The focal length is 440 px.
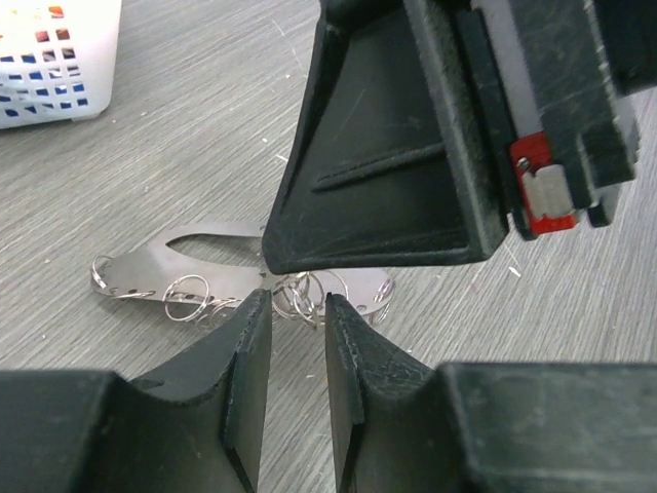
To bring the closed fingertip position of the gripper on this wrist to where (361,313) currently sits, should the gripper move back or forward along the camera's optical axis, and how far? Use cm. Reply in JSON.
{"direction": "forward", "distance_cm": 8.6}

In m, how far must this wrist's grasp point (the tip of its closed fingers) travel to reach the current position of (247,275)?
0.105

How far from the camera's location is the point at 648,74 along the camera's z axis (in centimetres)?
8.4

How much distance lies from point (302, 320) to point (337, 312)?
13.0 centimetres

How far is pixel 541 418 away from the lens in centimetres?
3.2

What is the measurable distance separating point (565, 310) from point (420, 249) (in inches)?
8.62

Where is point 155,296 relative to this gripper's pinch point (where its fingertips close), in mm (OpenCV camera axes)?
(-80, 7, 78)

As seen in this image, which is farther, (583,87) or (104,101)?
(104,101)

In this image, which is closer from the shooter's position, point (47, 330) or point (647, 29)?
point (647, 29)

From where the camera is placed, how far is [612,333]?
0.909 ft

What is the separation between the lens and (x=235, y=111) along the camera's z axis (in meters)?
0.337

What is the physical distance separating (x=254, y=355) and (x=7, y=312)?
0.189 metres

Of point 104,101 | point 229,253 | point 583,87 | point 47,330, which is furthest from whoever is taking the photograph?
point 104,101

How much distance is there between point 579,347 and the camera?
265mm

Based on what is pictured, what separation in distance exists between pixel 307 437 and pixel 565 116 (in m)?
0.179

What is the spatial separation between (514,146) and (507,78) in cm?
1.3

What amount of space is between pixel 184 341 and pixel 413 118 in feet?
0.558

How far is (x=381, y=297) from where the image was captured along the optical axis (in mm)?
248

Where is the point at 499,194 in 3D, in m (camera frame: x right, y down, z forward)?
(0.036, -0.011, 0.095)

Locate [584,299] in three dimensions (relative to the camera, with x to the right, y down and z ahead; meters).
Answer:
(0.162, 0.034, 0.289)

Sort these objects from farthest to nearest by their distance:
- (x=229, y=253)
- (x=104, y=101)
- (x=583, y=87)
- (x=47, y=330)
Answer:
(x=104, y=101)
(x=229, y=253)
(x=47, y=330)
(x=583, y=87)

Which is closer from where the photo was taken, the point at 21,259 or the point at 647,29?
the point at 647,29

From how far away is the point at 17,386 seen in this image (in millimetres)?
32

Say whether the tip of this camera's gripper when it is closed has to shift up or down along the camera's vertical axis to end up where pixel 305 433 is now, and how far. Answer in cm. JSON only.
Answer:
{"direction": "down", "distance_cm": 6.9}

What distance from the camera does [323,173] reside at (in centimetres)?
12.3

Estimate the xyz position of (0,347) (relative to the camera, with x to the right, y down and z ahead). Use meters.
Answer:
(-0.157, 0.048, 0.202)

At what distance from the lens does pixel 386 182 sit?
0.112 m
